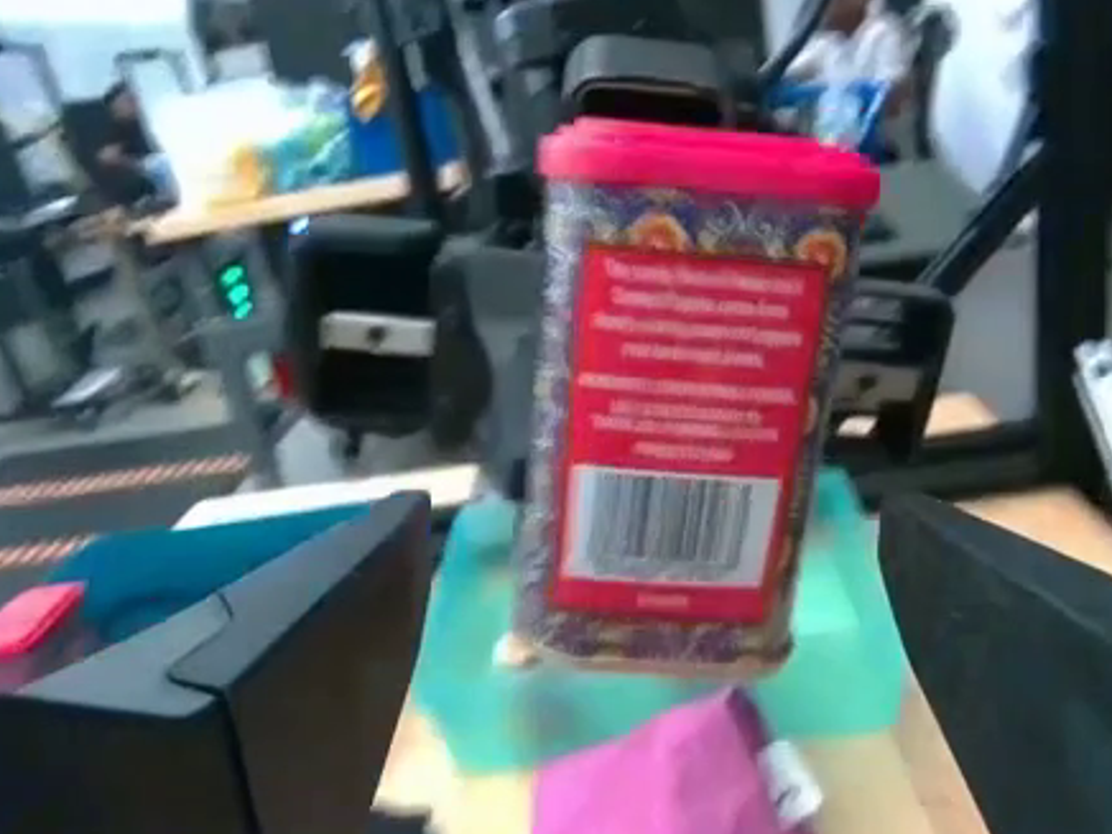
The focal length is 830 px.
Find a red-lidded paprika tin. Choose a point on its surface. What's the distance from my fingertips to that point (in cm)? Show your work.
Where the fingertips would meet: pixel (657, 540), depth ≈ 11.0 cm
Red-lidded paprika tin: pixel (702, 218), depth ≈ 10.8 cm
Ahead = object depth − fingertip depth = 10.8 − 11.0 = -0.2 cm
Right of the fingertips ≈ 0.6 cm
Down from the fingertips ≈ -4.2 cm
Total distance = √(ahead² + right² + down²) = √((-0.2)² + 0.6² + (-4.2)²) = 4.2 cm
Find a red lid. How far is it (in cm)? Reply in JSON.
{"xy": [21, 626], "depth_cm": 48.9}
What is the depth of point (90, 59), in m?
4.76
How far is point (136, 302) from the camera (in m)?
4.19
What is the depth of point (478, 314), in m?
0.21
